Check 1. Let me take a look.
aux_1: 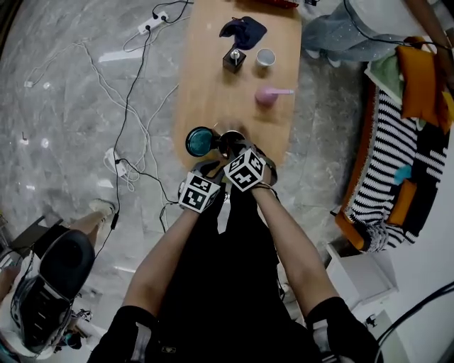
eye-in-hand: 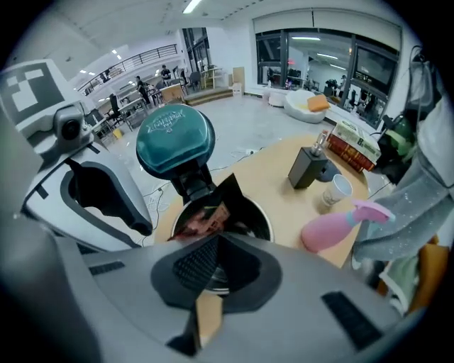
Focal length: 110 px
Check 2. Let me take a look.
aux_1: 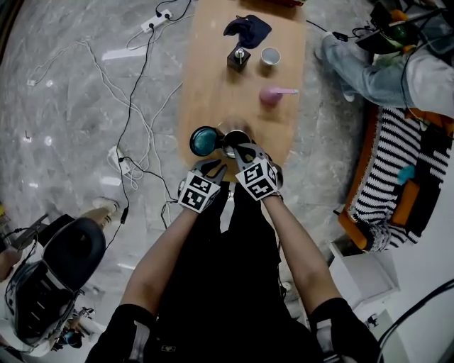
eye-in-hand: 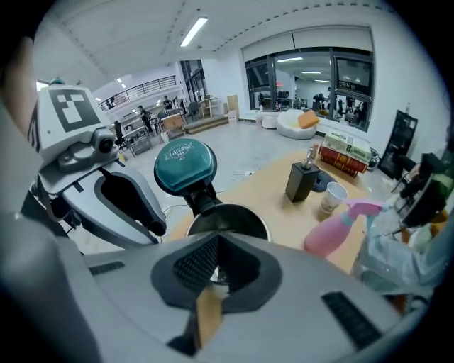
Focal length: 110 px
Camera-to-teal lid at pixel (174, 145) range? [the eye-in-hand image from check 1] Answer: Roughly 0.1m.
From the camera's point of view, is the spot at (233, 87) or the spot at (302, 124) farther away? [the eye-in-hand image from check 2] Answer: The spot at (233, 87), it's more distant.
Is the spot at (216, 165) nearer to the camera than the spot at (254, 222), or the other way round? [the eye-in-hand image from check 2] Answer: The spot at (254, 222), it seems.
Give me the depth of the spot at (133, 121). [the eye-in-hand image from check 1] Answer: That's 2.6m.
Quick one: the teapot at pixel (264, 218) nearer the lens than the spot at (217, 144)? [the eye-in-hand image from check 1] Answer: yes
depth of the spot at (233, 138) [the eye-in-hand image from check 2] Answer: 2.4m, roughly.
